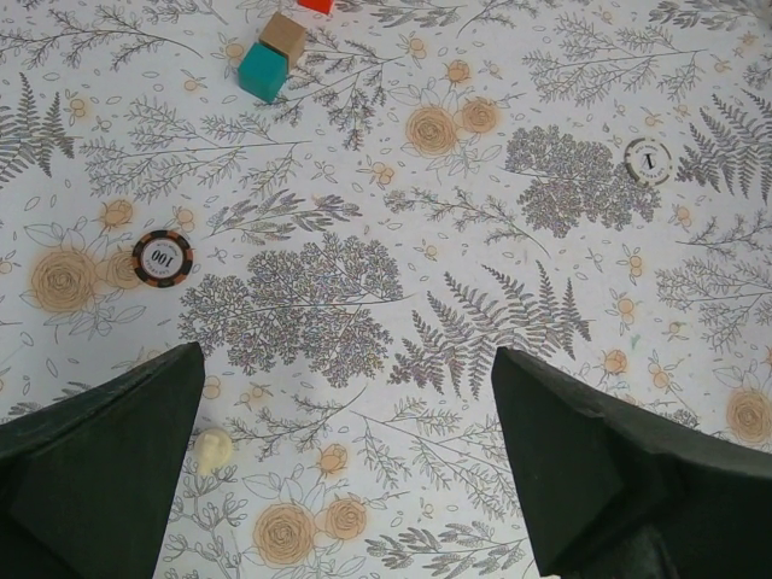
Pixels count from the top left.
1. Suppose the round token located at [648, 157] and the poker chip located at [162, 253] switched positions. On which side of the round token located at [648, 157] would the poker chip located at [162, 253] then be, left or right?
a: left
b: right
b
2. If the teal cube located at [264, 65] is dragged toward the round token located at [648, 157], which side of the teal cube located at [264, 65] trails, right or left?
a: right
b: left
b
3. Relative to the poker chip located at [162, 253], is steering to the right a move away from or toward it?
a: away from
b: toward
a
4. Treating the image as a 2D array with row 0 at the bottom, is the round token located at [648, 157] in a higher-numbered row than the teal cube located at [264, 65]?
a: yes
b: no
b
5. Tearing strips off a print of this image starting at its bottom, which of the poker chip located at [162, 253] or the teal cube located at [264, 65] is torn away first?
a: the teal cube
b: the poker chip
b
